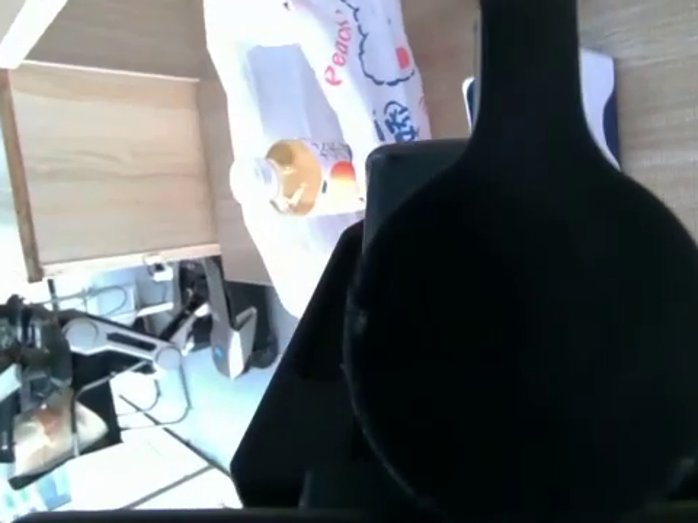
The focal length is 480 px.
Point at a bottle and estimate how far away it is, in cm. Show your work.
Pixel: (307, 173)
Endpoints: (310, 141), (310, 214)
Size in the image = 214 - 141 = 73 px
Physical size: about 6.5 cm
Distance from the camera = focal length * physical size / size in the image = 480 * 6.5 / 73 = 42.7 cm
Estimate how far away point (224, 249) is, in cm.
78.7
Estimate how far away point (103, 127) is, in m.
0.679
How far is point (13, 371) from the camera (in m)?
1.365
